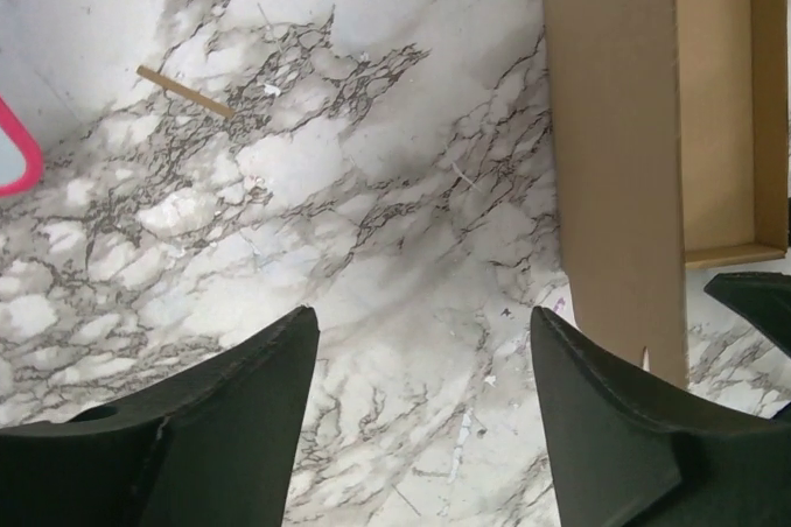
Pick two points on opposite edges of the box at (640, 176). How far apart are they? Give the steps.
Real span: about 14.9 cm
Endpoints: (557, 177), (787, 175)
Span in the image = sqrt((787 - 557)^2 + (177 - 175)^2) = 230 px
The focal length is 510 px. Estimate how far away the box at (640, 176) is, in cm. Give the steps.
Depth = focal length * real span / span in the image = 510 * 14.9 / 230 = 33.0 cm
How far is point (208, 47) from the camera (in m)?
0.27
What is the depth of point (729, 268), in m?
0.38
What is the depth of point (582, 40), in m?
0.25
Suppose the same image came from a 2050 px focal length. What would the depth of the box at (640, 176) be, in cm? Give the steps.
Depth = focal length * real span / span in the image = 2050 * 14.9 / 230 = 132.8 cm
